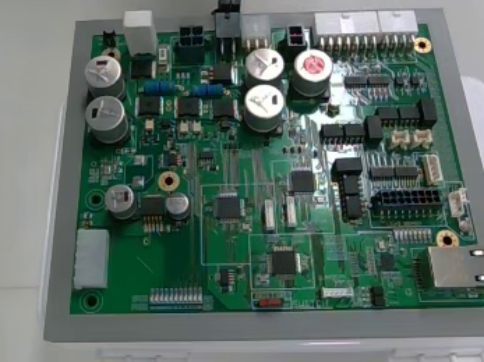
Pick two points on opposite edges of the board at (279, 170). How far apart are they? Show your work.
True size: about 17.0 cm
Edge pixels: (81, 174), (459, 168)
Apparent size = sqrt((459 - 81)^2 + (174 - 168)^2) = 378 px
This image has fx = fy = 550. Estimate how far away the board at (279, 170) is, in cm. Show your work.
Depth = focal length * true size / apparent size = 550 * 17.0 / 378 = 24.7 cm
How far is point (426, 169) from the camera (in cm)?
24.1
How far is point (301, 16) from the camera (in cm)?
28.1
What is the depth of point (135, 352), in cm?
26.8
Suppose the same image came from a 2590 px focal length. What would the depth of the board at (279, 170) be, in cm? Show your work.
Depth = focal length * true size / apparent size = 2590 * 17.0 / 378 = 116.5 cm
